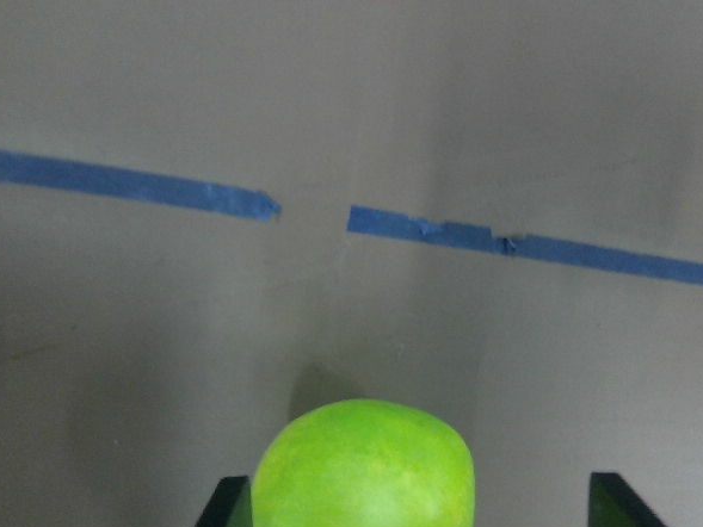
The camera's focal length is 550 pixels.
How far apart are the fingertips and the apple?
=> 1.6 centimetres
